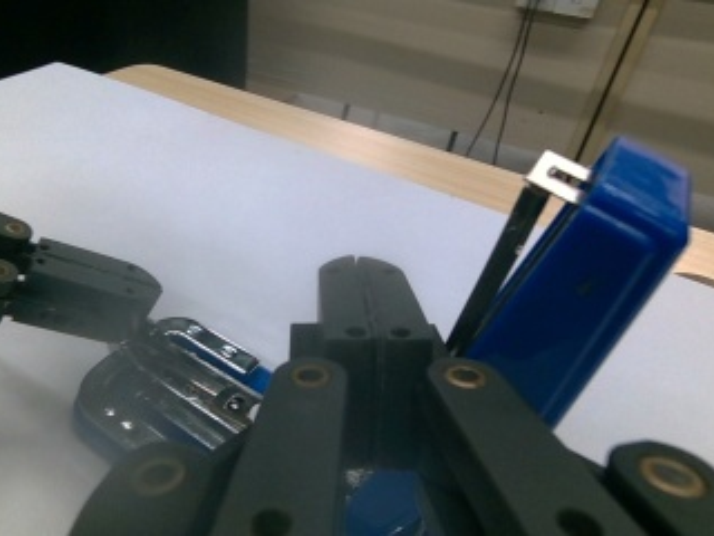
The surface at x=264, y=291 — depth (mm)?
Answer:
228mm.
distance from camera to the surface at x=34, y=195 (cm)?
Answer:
26.9cm.
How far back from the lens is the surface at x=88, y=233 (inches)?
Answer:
9.7in.
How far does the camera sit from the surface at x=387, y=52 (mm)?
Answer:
1333mm.
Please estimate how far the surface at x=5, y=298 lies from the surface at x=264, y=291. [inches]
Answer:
4.5in.
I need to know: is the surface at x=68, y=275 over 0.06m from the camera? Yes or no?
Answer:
Yes.
